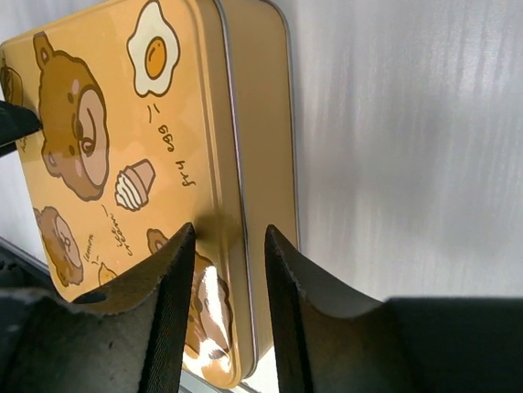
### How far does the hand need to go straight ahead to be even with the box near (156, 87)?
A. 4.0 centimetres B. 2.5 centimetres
A. 4.0 centimetres

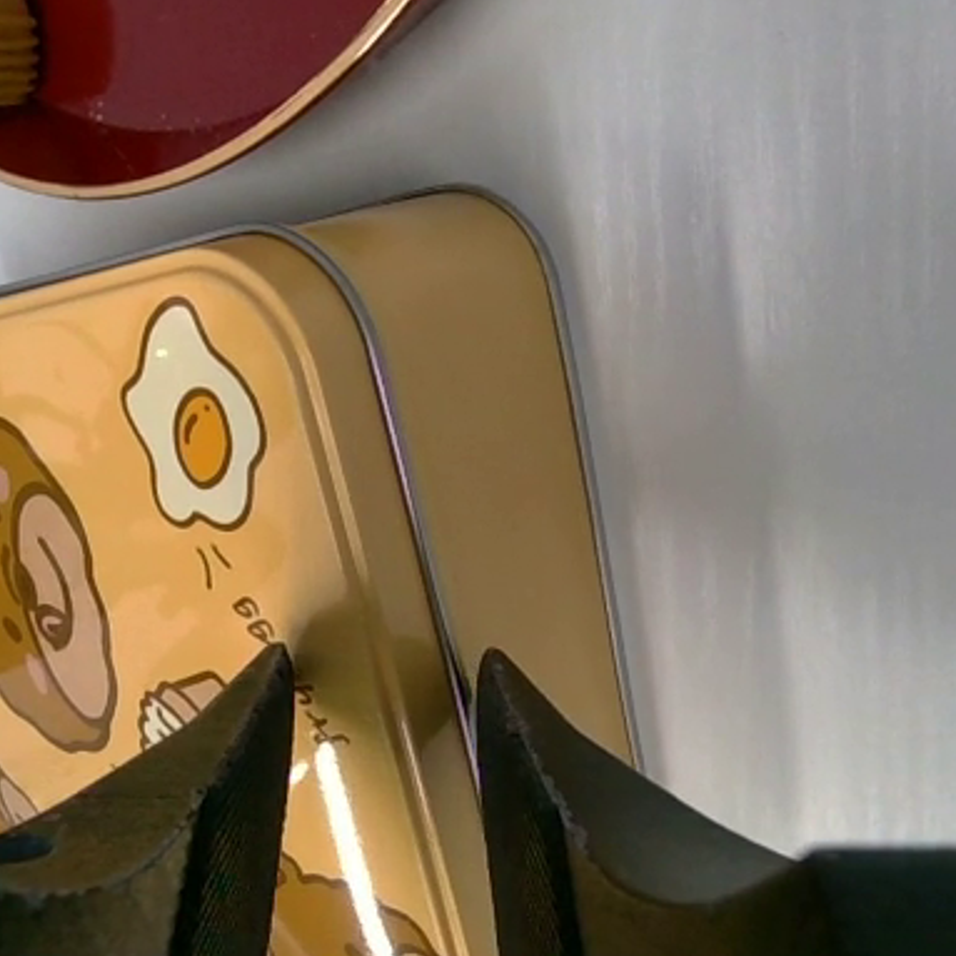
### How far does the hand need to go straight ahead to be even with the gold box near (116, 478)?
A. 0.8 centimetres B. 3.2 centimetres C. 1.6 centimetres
B. 3.2 centimetres

